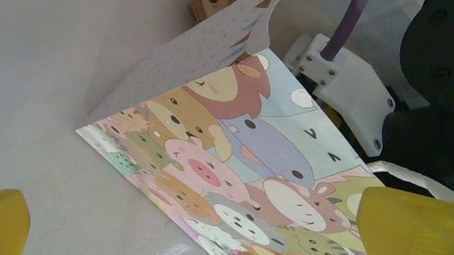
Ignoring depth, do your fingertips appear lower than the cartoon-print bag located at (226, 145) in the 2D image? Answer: Yes.
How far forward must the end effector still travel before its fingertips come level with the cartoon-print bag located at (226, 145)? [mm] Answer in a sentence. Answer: Counting only the direction the gripper points, the cartoon-print bag located at (226, 145) is ahead of the jaw tips by 95 mm.
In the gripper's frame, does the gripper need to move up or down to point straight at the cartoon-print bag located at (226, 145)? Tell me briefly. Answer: Move the gripper down.
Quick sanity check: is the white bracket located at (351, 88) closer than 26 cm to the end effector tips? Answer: Yes.
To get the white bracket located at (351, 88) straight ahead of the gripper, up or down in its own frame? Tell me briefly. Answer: Move the gripper down.
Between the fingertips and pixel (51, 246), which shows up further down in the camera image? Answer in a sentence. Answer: In the camera image, pixel (51, 246) appears further down.
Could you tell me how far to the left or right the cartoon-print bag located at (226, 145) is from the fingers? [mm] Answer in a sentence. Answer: The side-to-side move that centers the gripper on the cartoon-print bag located at (226, 145) is 21 mm to the right.
